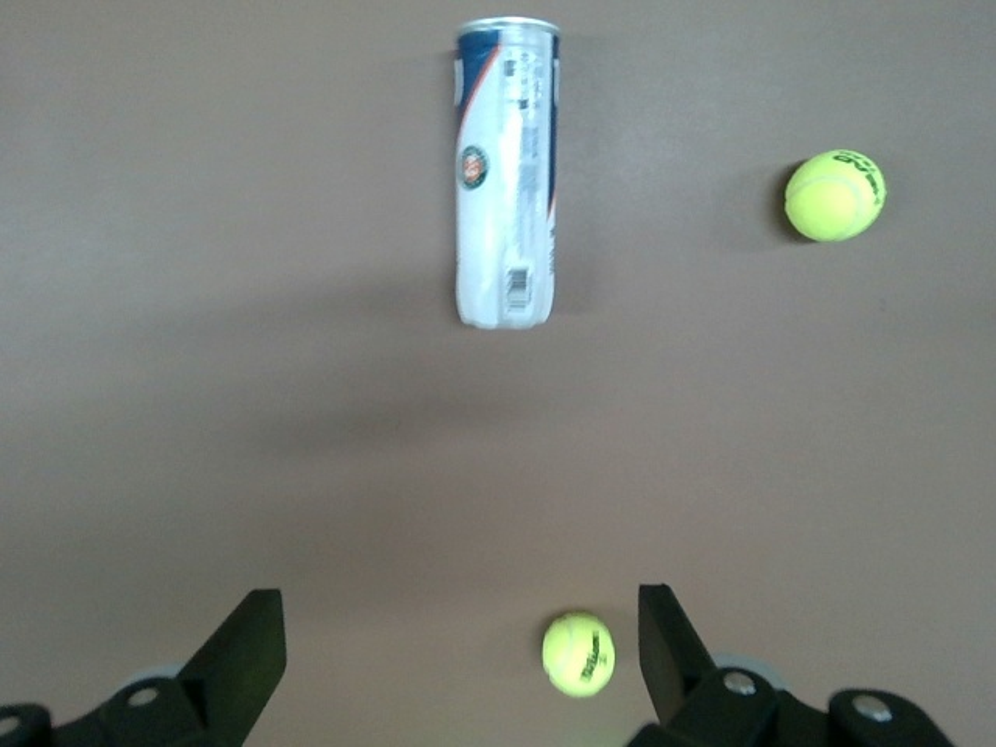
Would nudging the camera leftward bring the ball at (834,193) closer to the middle of the view?
no
To get rid of the ball with a single half-width crop, which side should I cut away, right or left?
right
